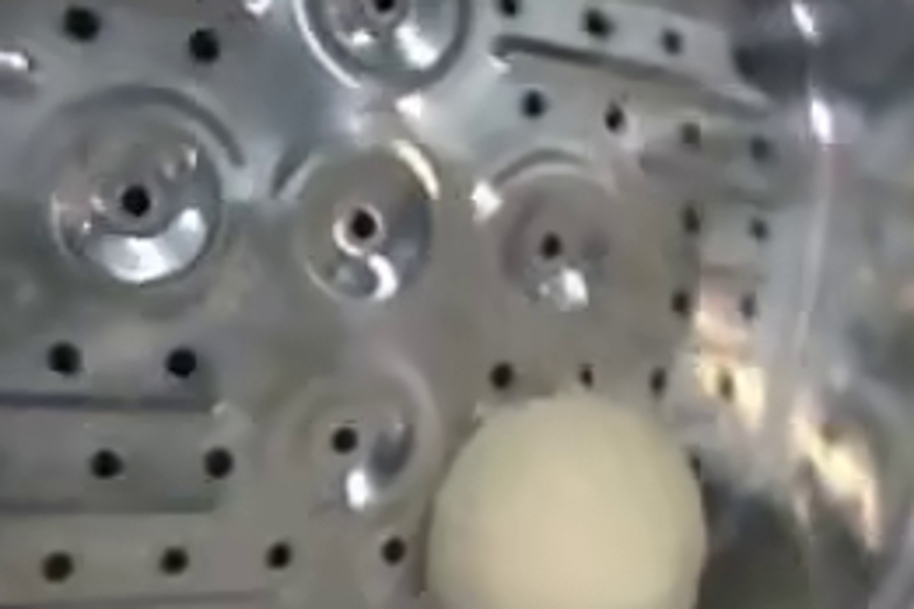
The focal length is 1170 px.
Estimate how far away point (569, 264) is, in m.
0.307
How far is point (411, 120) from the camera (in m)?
0.276
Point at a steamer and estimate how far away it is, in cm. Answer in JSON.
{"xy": [138, 208], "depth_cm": 24.7}
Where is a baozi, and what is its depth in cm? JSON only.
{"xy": [569, 554], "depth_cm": 28.4}
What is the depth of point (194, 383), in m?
0.261
